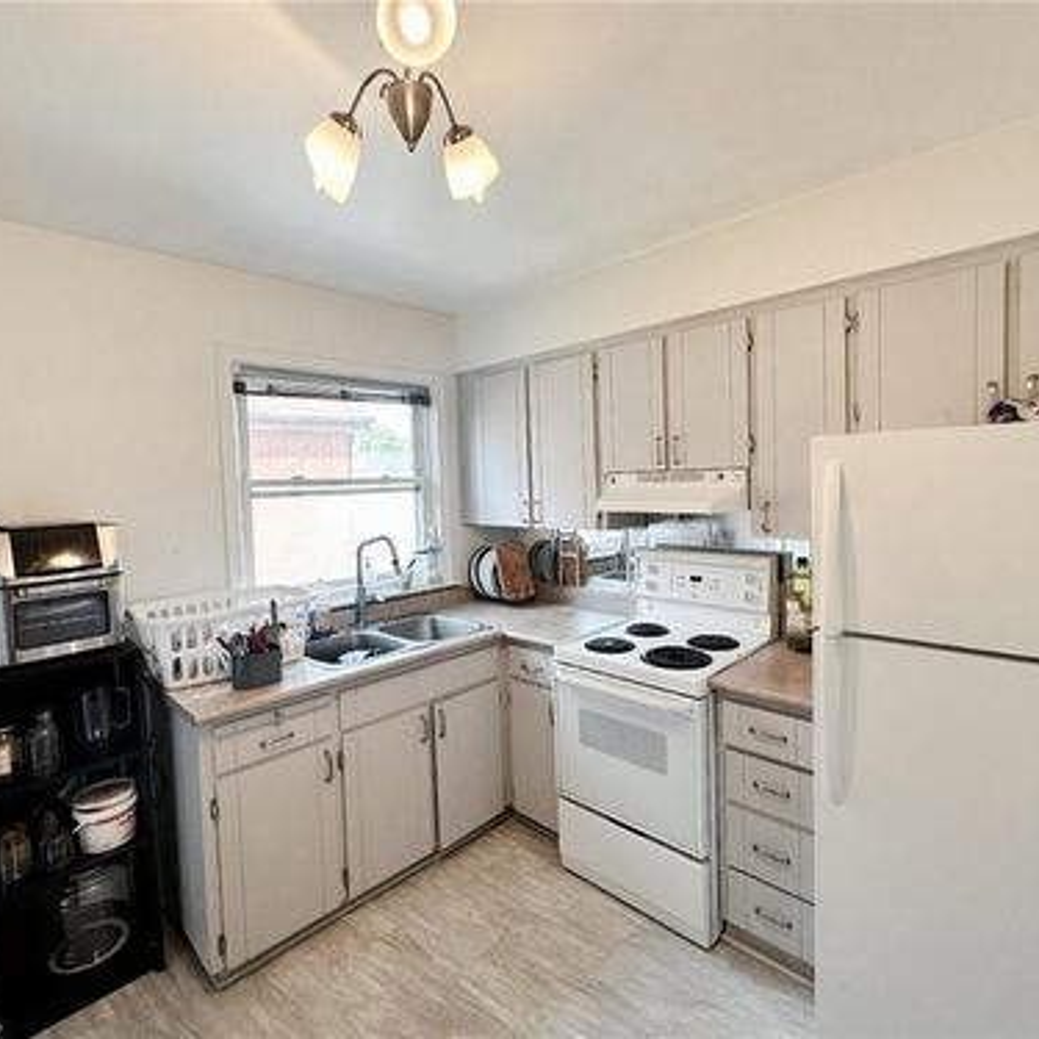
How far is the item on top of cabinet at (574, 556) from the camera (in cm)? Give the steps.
Endpoints: (570, 531), (573, 587)
Real size ≈ 29.2 cm
Size in the image = √((573 − 570)² + (587 − 531)²) = 56 px
Focal length ≈ 620 px
Depth = focal length × real size ÷ size in the image = 620 × 29.2 ÷ 56 = 323.3 cm
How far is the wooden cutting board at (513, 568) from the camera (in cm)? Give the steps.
Endpoints: (506, 540), (520, 603)
Real size ≈ 34.0 cm
Size in the image = √((520 − 506)² + (603 − 540)²) = 65 px
Depth = focal length × real size ÷ size in the image = 620 × 34.0 ÷ 65 = 324.3 cm
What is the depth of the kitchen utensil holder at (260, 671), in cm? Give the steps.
Endpoints: (230, 668), (283, 668)
Real size ≈ 17.7 cm
Size in the image = 283 − 230 = 53 px
Depth = focal length × real size ÷ size in the image = 620 × 17.7 ÷ 53 = 207.1 cm
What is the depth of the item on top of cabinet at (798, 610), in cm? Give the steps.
Endpoints: (799, 556), (798, 652)
Real size ≈ 35.8 cm
Size in the image = √((799 − 798)² + (652 − 556)²) = 96 px
Depth = focal length × real size ÷ size in the image = 620 × 35.8 ÷ 96 = 231.2 cm
